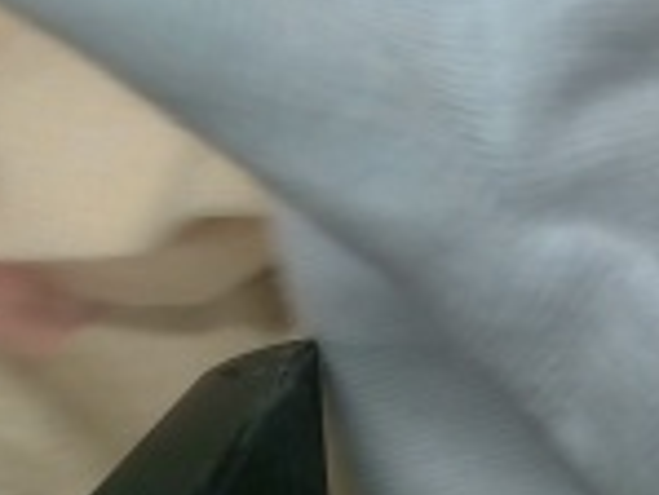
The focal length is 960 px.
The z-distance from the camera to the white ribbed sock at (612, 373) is 77 mm.
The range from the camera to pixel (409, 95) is 82 mm.
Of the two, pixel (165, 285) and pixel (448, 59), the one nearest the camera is pixel (448, 59).
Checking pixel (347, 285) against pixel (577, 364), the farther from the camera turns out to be pixel (347, 285).
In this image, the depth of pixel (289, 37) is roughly 82 mm.
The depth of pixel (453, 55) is 84 mm.
